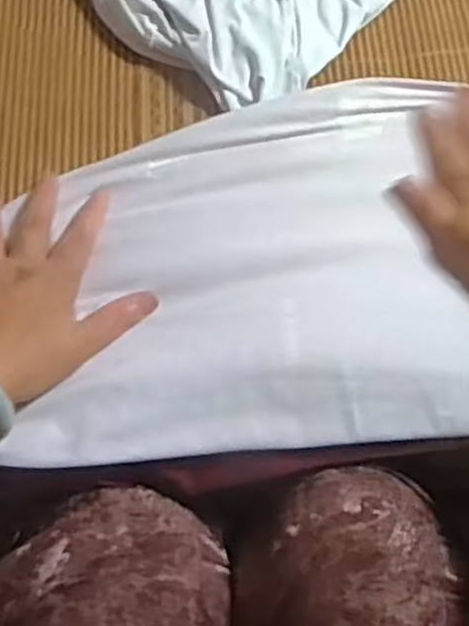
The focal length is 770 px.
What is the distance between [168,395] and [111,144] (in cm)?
21.1

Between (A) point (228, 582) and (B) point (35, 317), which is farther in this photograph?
(A) point (228, 582)

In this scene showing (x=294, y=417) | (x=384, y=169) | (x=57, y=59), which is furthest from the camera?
(x=57, y=59)

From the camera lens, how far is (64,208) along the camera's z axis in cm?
54.9

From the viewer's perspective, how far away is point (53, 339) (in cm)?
48.1

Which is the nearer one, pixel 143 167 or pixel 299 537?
pixel 299 537

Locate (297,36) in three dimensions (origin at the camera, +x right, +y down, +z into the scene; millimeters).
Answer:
(49, -216, 585)

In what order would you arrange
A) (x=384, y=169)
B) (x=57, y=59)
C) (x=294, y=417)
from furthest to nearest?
(x=57, y=59), (x=384, y=169), (x=294, y=417)

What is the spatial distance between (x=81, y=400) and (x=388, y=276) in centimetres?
21.6

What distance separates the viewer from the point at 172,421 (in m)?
0.49

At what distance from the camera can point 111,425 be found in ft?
1.59

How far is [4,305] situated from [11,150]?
6.29 inches

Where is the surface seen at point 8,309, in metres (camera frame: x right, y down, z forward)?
(-0.137, -0.003, 0.488)

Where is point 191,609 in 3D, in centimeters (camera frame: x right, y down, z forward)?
(-2.6, 18.9, 50.6)

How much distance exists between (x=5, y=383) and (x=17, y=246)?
114 millimetres

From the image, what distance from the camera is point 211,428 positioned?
0.49m

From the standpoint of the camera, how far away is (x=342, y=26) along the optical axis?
591 millimetres

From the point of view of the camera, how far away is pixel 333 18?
1.957ft

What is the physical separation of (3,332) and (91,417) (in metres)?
0.07

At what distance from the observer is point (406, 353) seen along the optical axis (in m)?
0.49

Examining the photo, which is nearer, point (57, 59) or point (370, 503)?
point (370, 503)

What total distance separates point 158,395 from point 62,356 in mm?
64

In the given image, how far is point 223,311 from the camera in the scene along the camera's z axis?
0.52 meters
